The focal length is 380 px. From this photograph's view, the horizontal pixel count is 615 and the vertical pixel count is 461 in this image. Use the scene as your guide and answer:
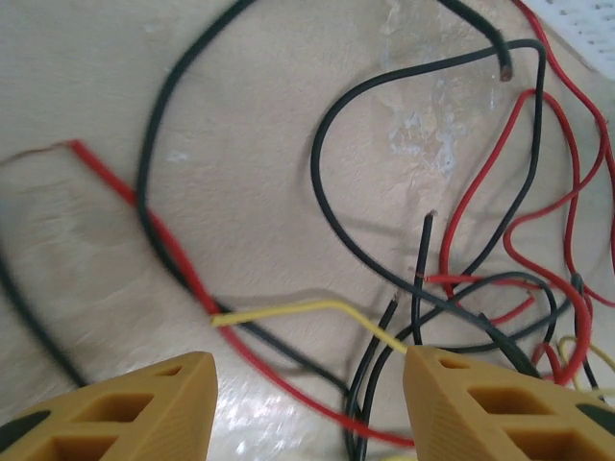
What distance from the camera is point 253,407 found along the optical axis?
0.127 m

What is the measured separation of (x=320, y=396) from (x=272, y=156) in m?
0.091

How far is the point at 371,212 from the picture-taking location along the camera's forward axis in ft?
0.484

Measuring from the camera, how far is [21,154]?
9.1cm

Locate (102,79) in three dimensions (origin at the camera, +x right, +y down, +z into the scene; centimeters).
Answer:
(-5.3, -3.9, 9.8)

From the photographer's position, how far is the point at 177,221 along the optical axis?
11.1 cm

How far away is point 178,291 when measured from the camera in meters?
0.112

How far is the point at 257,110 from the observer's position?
121mm

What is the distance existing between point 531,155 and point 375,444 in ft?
0.543

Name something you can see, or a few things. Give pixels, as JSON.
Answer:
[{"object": "red cable", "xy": [192, 279]}]

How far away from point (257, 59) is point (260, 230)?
0.181ft

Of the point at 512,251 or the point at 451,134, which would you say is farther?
the point at 512,251

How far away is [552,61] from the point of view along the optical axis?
0.202m

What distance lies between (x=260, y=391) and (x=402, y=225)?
85 millimetres

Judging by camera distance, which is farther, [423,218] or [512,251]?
[512,251]

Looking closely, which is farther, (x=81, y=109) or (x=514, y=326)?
(x=514, y=326)

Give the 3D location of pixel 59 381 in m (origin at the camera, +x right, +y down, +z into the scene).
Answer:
(-0.065, 0.041, 0.098)

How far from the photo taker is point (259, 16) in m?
0.119
